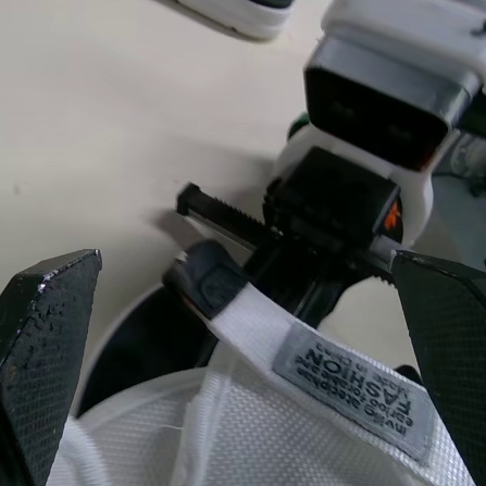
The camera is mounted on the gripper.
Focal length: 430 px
**Does the grey FASHION label at (x=350, y=389) sit sideways between the white woven sandal strap at (x=251, y=329) and the image's left edge?**
no

**Making a two-panel strip of the white woven sandal strap at (x=251, y=329) and the grey FASHION label at (x=350, y=389) arranged as they are in the photo, which panel goes on the left, the white woven sandal strap at (x=251, y=329) or the grey FASHION label at (x=350, y=389)?**
the white woven sandal strap

